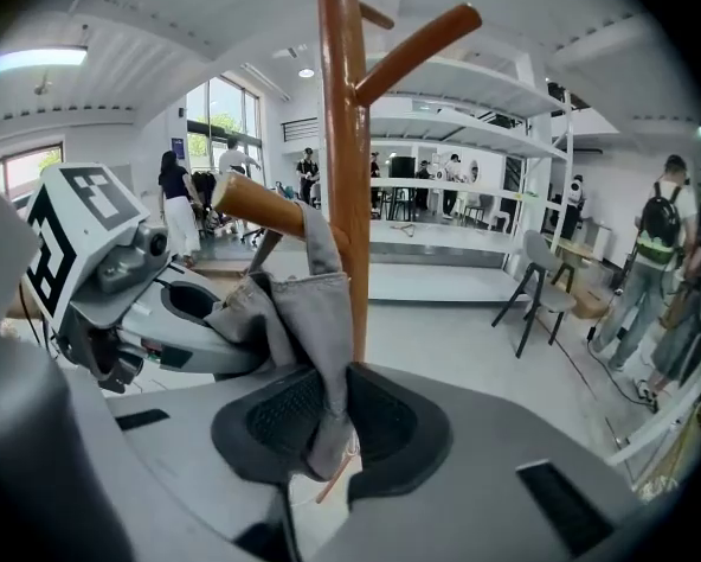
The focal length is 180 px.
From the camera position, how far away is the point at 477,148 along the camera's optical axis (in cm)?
129.4

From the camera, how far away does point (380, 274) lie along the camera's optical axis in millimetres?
1759

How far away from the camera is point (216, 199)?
6.2cm

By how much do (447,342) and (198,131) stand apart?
18.250 feet

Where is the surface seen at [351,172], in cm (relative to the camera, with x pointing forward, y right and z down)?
(10.8, 0.1, -7.2)

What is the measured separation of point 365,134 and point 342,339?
0.434 feet

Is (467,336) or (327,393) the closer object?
(327,393)

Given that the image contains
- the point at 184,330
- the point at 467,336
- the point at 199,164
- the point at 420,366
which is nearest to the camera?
the point at 184,330

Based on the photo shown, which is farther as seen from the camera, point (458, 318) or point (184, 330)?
point (458, 318)

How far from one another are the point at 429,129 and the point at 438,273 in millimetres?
1312

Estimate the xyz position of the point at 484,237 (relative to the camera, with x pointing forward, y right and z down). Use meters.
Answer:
(1.399, 1.216, -0.378)

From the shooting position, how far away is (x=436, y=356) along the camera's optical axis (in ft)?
3.603

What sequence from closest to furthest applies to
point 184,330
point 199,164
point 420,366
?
point 184,330
point 420,366
point 199,164

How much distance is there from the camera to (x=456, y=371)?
0.983 m

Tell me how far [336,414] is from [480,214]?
15.075 ft

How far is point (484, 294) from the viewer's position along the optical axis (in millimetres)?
1433

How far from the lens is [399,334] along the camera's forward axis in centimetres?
127.6

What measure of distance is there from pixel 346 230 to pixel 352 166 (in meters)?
0.045

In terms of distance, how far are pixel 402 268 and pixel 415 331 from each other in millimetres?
768

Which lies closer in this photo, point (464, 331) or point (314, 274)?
point (314, 274)

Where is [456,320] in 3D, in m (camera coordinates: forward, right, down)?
(1.380, 0.885, 0.334)

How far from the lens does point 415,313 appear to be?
4.820 ft

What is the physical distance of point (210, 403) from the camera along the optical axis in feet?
0.160
